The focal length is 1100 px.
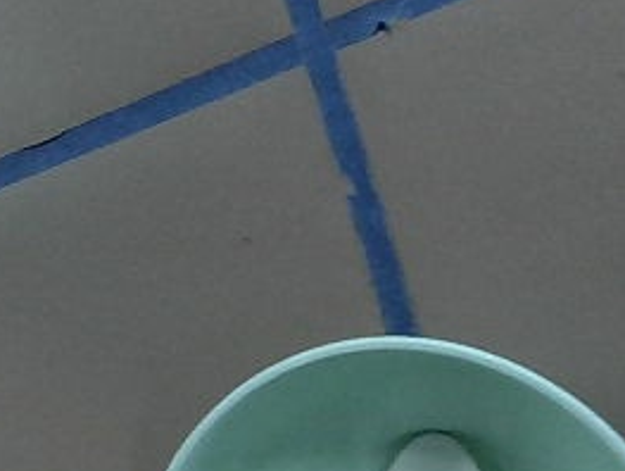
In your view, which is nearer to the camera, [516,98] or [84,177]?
[516,98]

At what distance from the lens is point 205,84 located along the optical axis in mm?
336

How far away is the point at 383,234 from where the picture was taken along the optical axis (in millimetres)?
313

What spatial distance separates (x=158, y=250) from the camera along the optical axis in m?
0.338

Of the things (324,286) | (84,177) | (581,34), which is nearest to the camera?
(581,34)

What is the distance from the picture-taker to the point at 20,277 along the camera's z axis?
1.163 ft

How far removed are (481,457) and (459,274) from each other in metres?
0.050

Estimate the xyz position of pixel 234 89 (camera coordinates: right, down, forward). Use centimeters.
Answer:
(-2.4, -4.4, 33.3)

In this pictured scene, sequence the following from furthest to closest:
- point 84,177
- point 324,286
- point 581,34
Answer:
point 84,177 → point 324,286 → point 581,34

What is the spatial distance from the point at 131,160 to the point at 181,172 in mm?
18

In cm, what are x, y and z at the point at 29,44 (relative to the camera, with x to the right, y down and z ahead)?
(-9.3, -6.3, 36.0)

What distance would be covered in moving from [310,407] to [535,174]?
0.292 feet

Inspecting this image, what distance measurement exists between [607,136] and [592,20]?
0.032 m

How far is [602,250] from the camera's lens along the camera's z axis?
0.957 ft

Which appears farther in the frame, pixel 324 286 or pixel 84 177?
pixel 84 177

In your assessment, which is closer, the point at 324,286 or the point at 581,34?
the point at 581,34

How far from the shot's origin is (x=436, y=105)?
31.1 cm

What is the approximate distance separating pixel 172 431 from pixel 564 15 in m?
0.166

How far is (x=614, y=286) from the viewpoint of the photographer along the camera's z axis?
29.0cm

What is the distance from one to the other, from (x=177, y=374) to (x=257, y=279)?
39 millimetres

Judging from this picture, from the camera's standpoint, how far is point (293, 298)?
12.65 inches

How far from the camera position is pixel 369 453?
11.76 inches

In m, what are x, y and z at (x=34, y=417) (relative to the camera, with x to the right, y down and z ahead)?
(-0.088, 0.058, 0.349)
